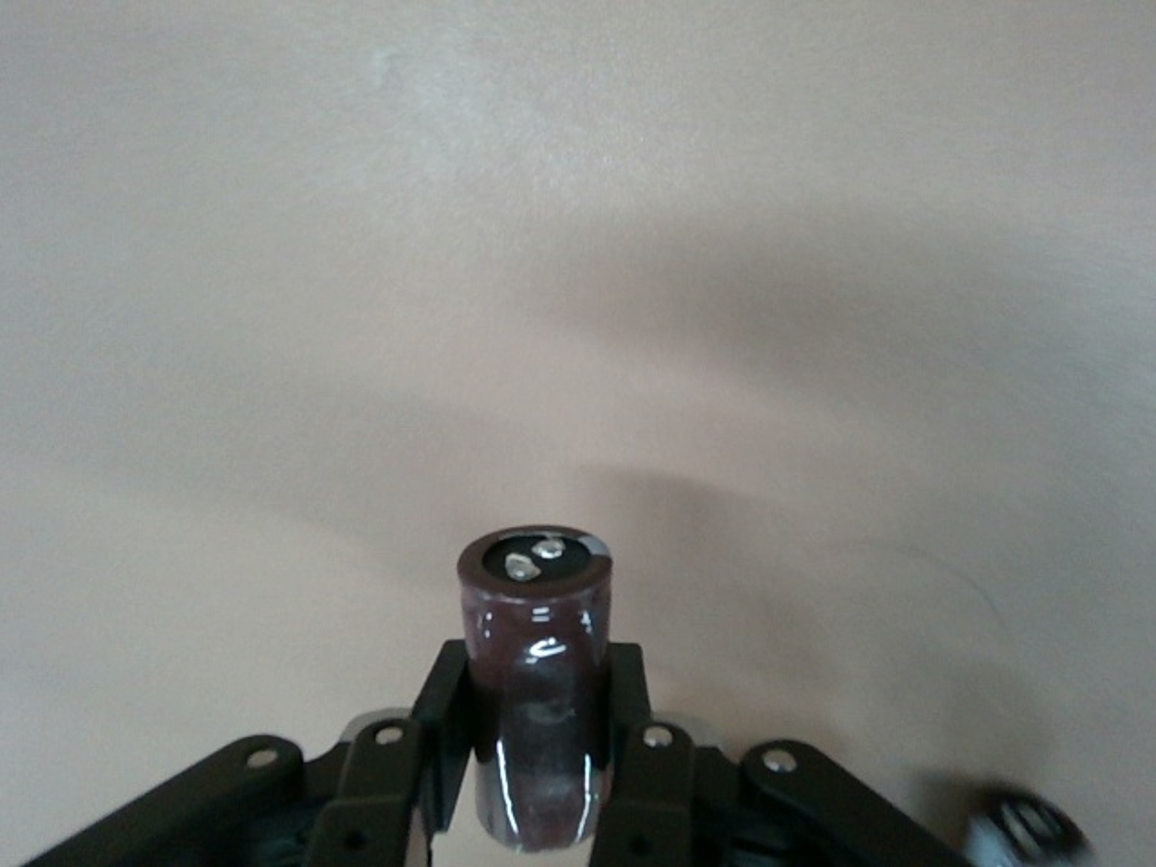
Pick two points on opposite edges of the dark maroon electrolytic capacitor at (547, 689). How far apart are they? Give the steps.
True size ~ 2.5 cm
Endpoints: (475, 689), (607, 689)
Size in the image = 607 - 475 = 132 px
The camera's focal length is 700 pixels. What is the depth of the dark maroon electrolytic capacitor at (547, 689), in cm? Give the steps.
Distance = focal length * true size / size in the image = 700 * 2.5 / 132 = 13.3 cm
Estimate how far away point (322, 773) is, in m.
0.114
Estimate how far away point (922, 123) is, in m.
0.164
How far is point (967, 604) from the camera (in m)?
0.196
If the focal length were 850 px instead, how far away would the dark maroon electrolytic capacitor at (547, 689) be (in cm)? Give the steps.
Distance = focal length * true size / size in the image = 850 * 2.5 / 132 = 16.1 cm
